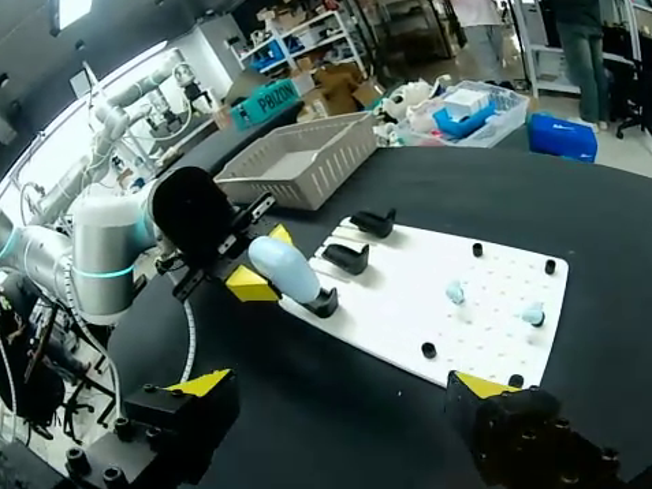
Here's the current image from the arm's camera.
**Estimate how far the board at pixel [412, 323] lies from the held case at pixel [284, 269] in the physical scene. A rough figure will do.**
Approx. 14 cm.

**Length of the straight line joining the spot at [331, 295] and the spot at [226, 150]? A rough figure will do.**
Approx. 126 cm.

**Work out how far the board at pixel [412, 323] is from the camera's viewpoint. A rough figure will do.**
Approx. 25 cm.

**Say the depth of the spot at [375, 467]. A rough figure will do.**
Approx. 17 cm.

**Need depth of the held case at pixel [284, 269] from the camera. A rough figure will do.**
Approx. 18 cm.

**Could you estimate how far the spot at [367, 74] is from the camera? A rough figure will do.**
Approx. 310 cm.

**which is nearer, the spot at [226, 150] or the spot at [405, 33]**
The spot at [226, 150].

